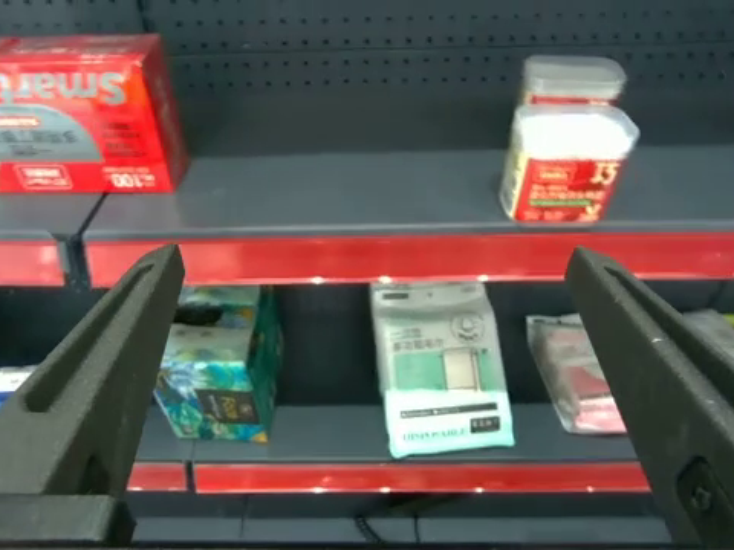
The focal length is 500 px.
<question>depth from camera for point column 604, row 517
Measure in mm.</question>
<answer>It's 1001 mm away.</answer>
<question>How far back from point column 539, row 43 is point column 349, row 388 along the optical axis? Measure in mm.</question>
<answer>by 163 mm</answer>
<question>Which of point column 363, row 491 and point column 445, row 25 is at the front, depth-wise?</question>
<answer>The nearer one is point column 445, row 25.</answer>
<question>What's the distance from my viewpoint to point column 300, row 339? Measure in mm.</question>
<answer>I'd say 820 mm.</answer>
